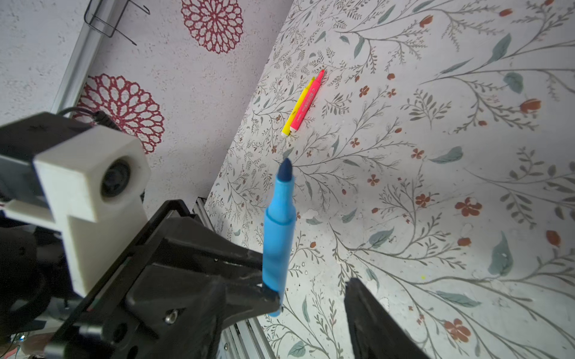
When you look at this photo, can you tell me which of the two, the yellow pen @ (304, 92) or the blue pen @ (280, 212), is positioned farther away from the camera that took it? The yellow pen is deeper.
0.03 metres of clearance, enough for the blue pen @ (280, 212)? yes
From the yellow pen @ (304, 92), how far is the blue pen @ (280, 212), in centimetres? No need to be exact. Around 35 centimetres.
